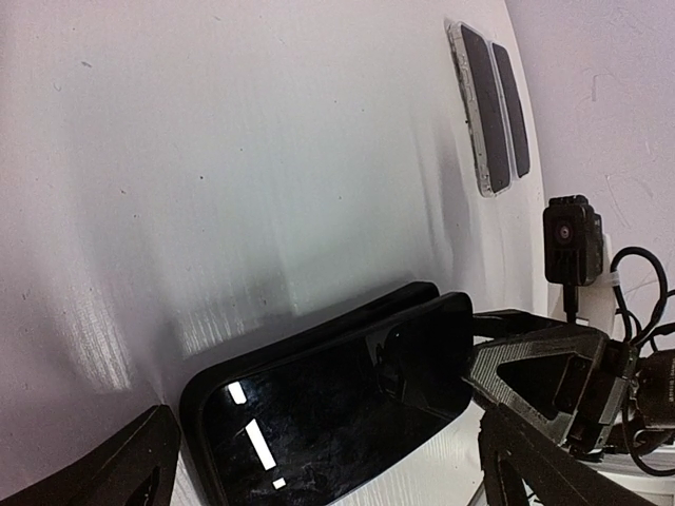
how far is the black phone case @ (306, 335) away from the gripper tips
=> About 4.2 cm from the black phone case @ (306, 335).
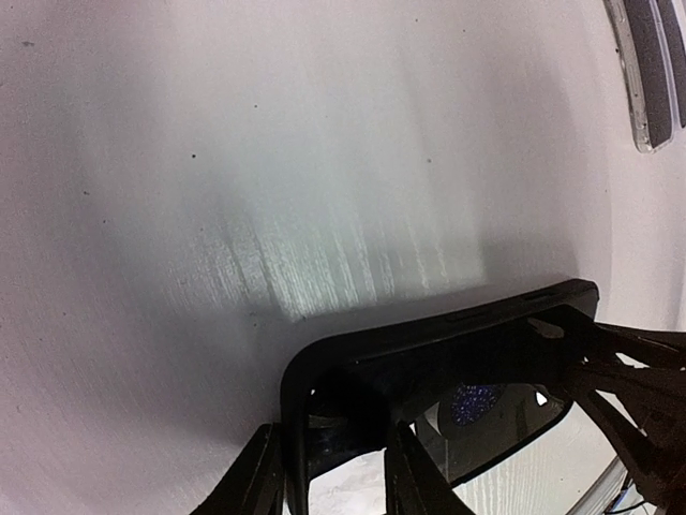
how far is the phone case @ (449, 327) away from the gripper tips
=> About 4.8 cm from the phone case @ (449, 327).
